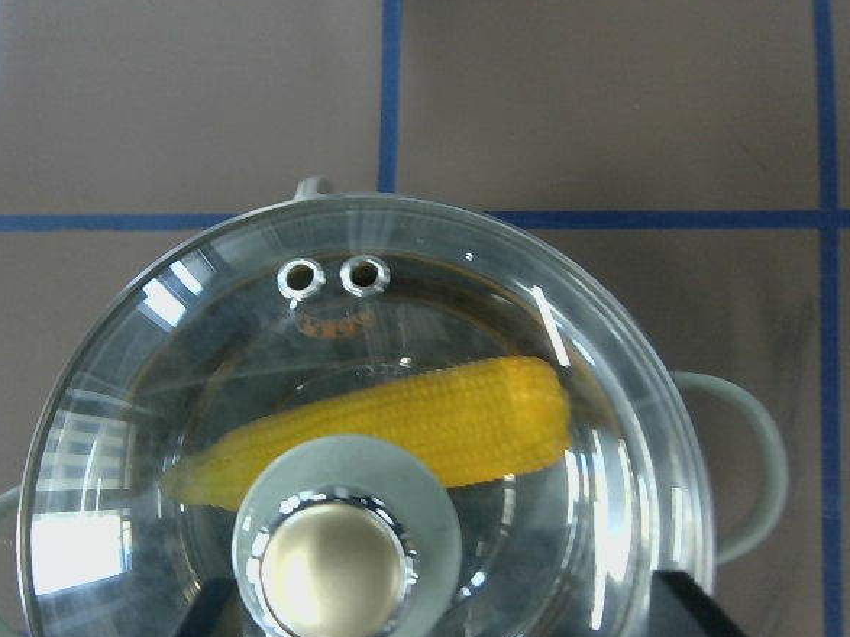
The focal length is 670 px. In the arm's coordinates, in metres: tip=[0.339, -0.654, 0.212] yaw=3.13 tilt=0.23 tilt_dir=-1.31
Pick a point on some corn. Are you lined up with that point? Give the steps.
Corn: pixel (481, 420)
Spot straight below the gripper: (440, 560)
Offset right in the picture ~ 0.018 m
Offset up in the picture ~ 0.040 m
Picture right, in the arm's axes = (cos(yaw), sin(yaw)) = (cos(3.13), sin(3.13)) = (-1.000, 0.012)
Picture up, in the arm's axes = (-sin(yaw), cos(yaw)) = (-0.012, -1.000)
Move = offset right * picture right + offset up * picture up = 0.018 * (-1.000, 0.012) + 0.040 * (-0.012, -1.000) = (-0.018, -0.040) m
Goal = tip + move = (0.339, -0.654) + (-0.018, -0.040) = (0.321, -0.694) m
Length of the move = sqrt((-0.018)**2 + (-0.040)**2) = 0.044 m
Lined up (within 0.02 m)? 0.044 >= 0.02, so no
